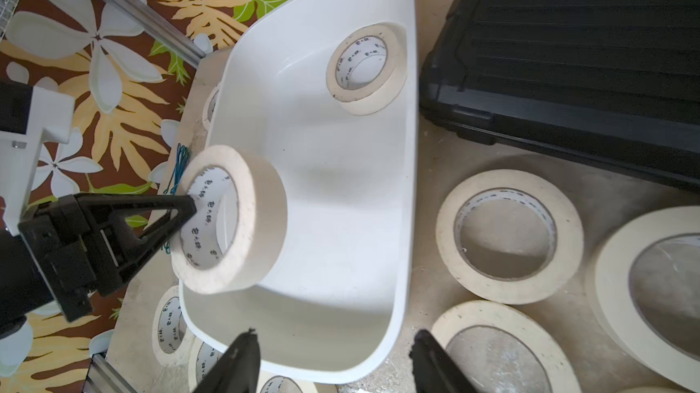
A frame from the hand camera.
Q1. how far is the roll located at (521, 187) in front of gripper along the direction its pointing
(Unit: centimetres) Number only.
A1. 16.6

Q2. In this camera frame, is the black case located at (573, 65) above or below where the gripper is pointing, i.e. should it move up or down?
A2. up

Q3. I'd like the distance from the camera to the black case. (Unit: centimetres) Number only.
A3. 22.1

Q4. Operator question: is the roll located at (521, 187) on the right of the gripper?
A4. yes

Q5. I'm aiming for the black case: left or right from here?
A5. right

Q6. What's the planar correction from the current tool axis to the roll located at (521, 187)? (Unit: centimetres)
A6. right 17.3 / down 2.2

